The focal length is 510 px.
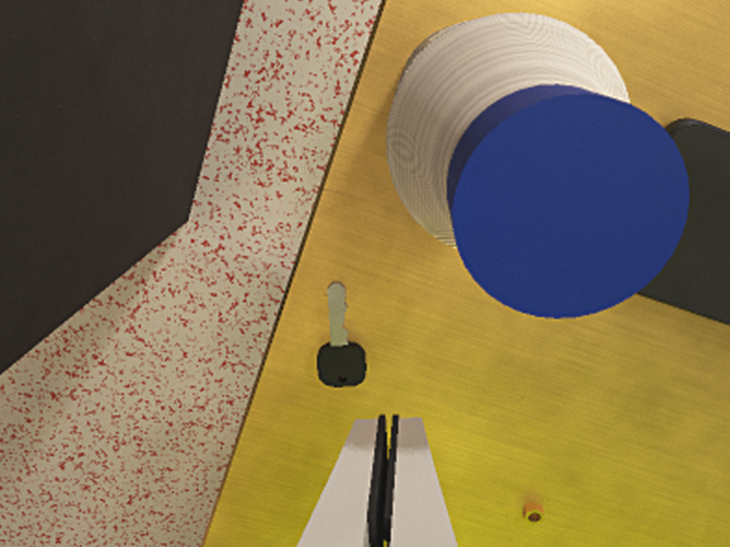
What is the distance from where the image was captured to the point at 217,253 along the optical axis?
1194 mm

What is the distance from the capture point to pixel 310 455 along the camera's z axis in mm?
274

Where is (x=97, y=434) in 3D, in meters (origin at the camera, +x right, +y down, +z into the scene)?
(-0.668, 0.396, 1.451)

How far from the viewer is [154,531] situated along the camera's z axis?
5.211 ft

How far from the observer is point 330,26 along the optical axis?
95.6 centimetres

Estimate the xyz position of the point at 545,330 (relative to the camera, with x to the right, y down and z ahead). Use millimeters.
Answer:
(84, 26, 232)

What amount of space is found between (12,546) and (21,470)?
284mm

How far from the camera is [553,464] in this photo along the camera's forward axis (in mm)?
265

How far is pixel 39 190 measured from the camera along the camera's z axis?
59.8cm

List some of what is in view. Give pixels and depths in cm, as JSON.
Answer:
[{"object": "nut", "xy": [532, 512], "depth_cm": 27.3}, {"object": "bottle", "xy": [536, 164], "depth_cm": 5.9}, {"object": "key", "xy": [339, 347], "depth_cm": 24.0}]

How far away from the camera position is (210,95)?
38.71 inches

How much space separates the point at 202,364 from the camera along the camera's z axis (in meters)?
1.33
